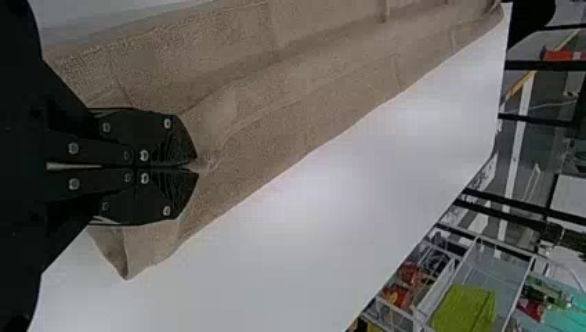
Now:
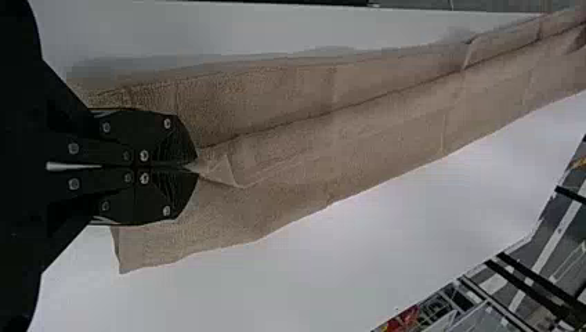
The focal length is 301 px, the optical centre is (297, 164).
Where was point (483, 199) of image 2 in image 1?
[441, 126]
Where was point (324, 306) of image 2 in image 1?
[323, 276]
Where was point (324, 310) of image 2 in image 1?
[324, 281]
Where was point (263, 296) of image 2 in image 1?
[252, 282]
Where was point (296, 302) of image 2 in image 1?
[291, 279]
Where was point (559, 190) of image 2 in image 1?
[502, 116]
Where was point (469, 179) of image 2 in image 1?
[421, 105]
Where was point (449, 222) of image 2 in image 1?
[418, 155]
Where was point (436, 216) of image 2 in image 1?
[403, 151]
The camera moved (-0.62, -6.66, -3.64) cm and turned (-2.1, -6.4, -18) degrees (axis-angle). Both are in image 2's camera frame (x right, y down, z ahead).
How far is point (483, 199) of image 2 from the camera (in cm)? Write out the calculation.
In image 1: (441, 126)
Lens distortion: small
Without the rotation = (441, 126) rotated by (2.1, 6.4, 18) degrees = (492, 167)
Disparity in y = 167 - 199 = -32 px
Pixels from centre = 167 - 164 = 3 px
Depth = (focal length * move down - pixels from centre * move ahead) / disparity = (301 * (-6.66) - 3 * (-3.64)) / (-32) = (-2004.66 - (-10.92)) / (-32) = -1993.74 / (-32) = 62.3 cm
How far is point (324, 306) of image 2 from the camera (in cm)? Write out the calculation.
In image 1: (323, 276)
Lens distortion: small
Without the rotation = (323, 276) rotated by (2.1, 6.4, 18) degrees = (322, 272)
Disparity in y = 272 - 306 = -34 px
Pixels from centre = 272 - 164 = 108 px
Depth = (focal length * move down - pixels from centre * move ahead) / disparity = (301 * (-6.66) - 108 * (-3.64)) / (-34) = (-2004.66 - (-393.12)) / (-34) = -1611.54 / (-34) = 47.4 cm
